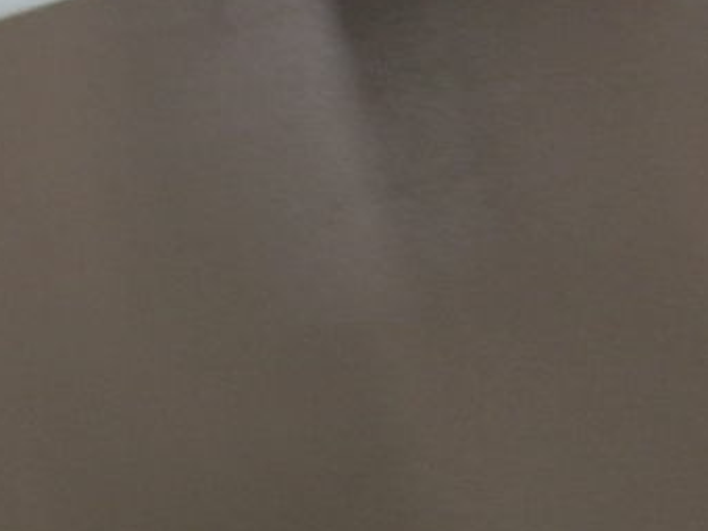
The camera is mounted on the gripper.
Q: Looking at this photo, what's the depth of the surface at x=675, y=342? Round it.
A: The surface at x=675, y=342 sits about 0.33 metres away.
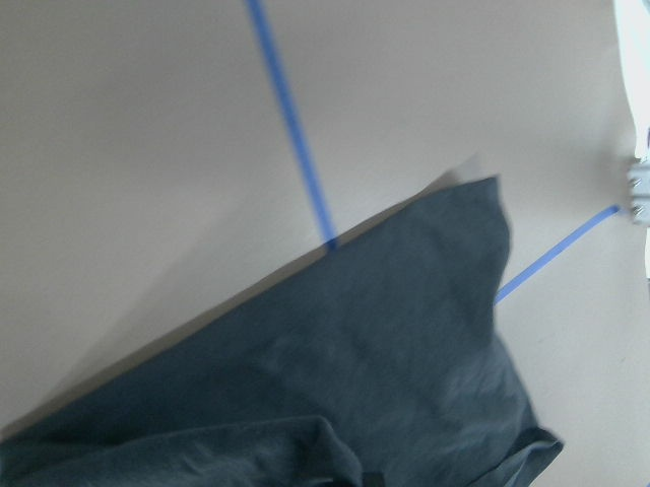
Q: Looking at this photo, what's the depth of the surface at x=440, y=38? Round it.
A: The surface at x=440, y=38 sits about 0.36 metres away.
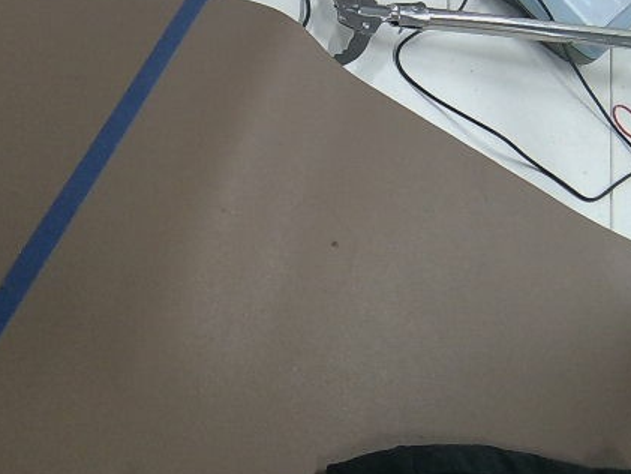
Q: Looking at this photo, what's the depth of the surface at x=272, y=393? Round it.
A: The surface at x=272, y=393 sits about 0.30 metres away.
